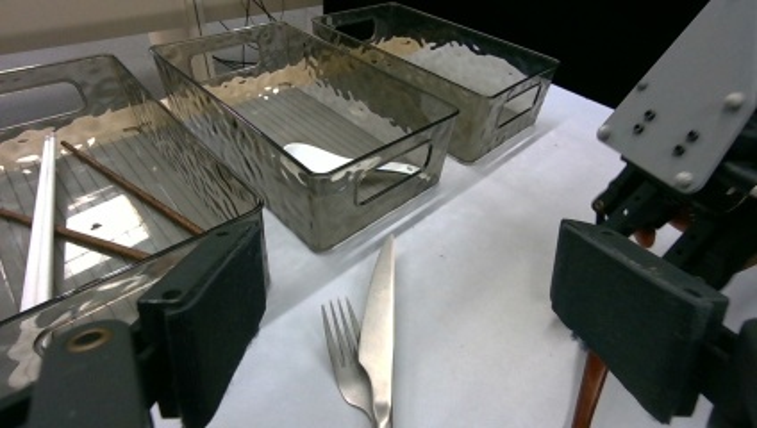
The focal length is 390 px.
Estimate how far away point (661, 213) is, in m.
0.21
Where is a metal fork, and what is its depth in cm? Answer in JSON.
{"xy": [354, 382], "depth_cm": 22.5}
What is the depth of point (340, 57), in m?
0.41
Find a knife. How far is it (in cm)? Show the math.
Position in the image: (377, 332)
Edge pixels: (361, 331), (393, 331)
Apparent size = 393 - 361 = 32 px
True size ≈ 2.0 cm
Distance from the camera = focal length × true size / apparent size = 390 × 2.0 / 32 = 24.4 cm
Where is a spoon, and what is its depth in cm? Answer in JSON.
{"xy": [316, 157], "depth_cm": 35.3}
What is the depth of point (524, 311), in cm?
27.5
